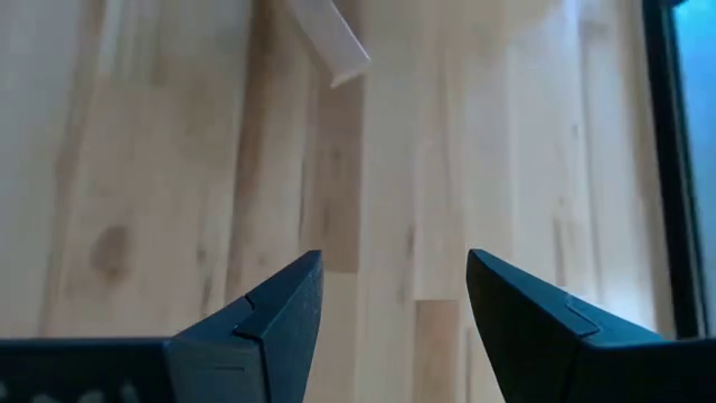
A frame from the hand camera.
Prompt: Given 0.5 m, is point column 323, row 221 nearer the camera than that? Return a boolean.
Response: True

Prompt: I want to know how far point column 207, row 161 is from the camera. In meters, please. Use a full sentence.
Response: Point column 207, row 161 lies at roughly 0.237 m from the camera.

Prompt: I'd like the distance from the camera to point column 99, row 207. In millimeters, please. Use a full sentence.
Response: Looking through the camera, point column 99, row 207 is about 214 mm away.

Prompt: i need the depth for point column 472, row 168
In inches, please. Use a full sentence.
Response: Point column 472, row 168 sits 11.9 in from the camera.

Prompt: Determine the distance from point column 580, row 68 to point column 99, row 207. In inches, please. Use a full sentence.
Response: Point column 99, row 207 lies at a distance from point column 580, row 68 of about 16.7 in.

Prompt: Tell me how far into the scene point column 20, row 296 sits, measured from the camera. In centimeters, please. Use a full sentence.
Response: The z-distance from the camera to point column 20, row 296 is 19.7 cm.

